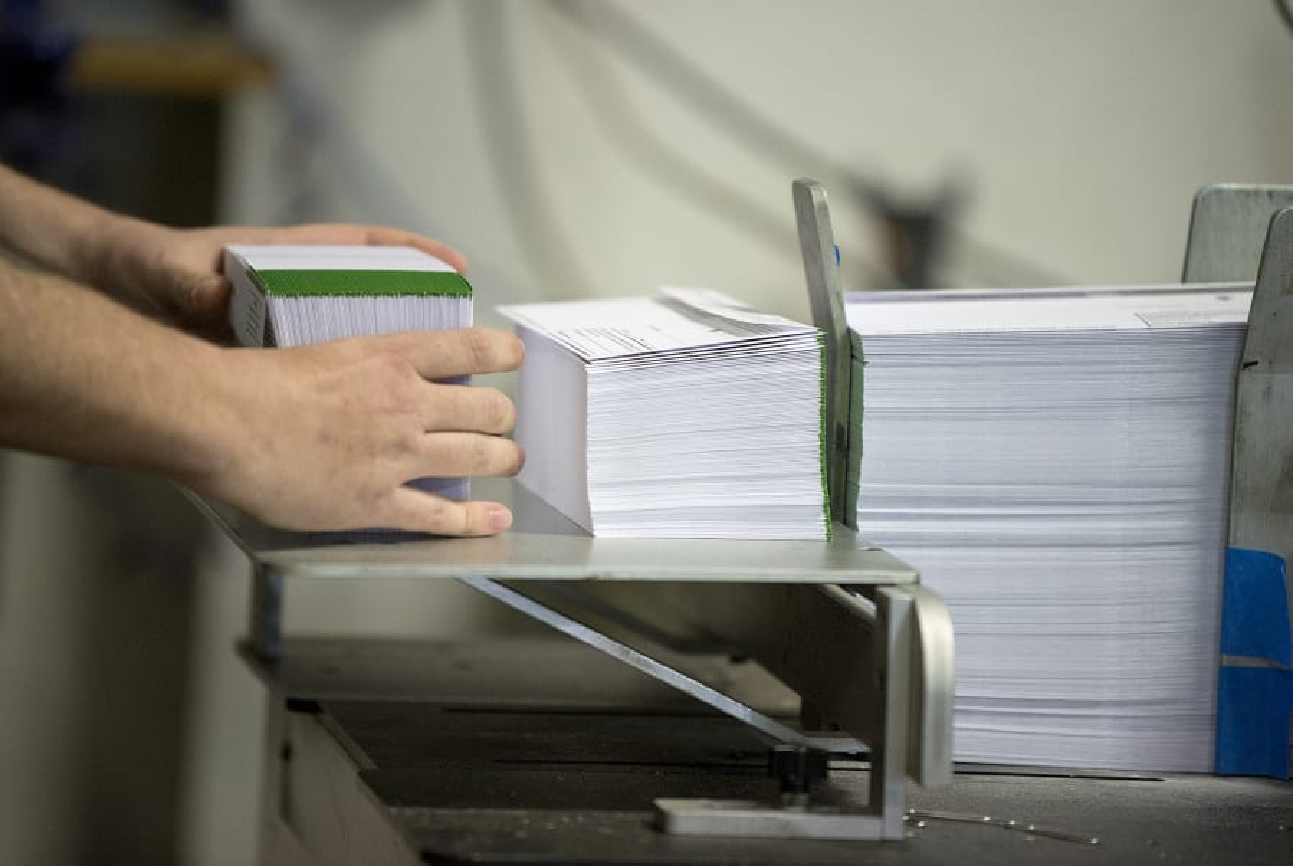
width of the white paper stack at (1059, 507)? I need it in centimetres. Roughly is fine. -> 18cm.
Give me the longest visible dimension of the metal guide plate. I need it in centimetres. Roughly is fine. -> 32cm.
Let me check the distance from the metal bar at (656, 669) to the metal guide plate at (554, 554). I need it in centimetres. Roughly is fine. -> 8cm.
